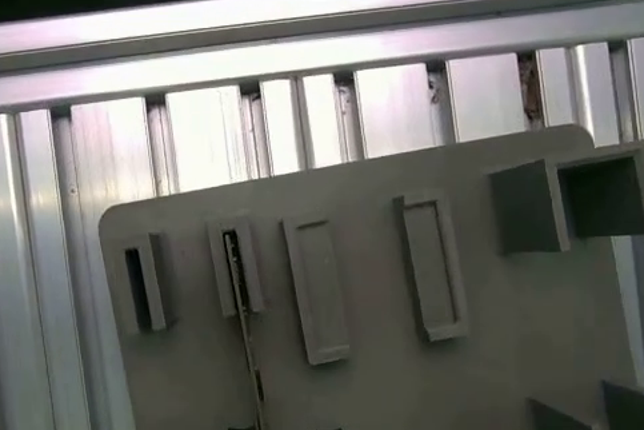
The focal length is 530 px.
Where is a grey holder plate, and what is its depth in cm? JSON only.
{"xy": [403, 334], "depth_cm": 21.3}
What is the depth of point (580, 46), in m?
0.223
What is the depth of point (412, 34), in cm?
22.2
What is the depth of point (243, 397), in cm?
21.2
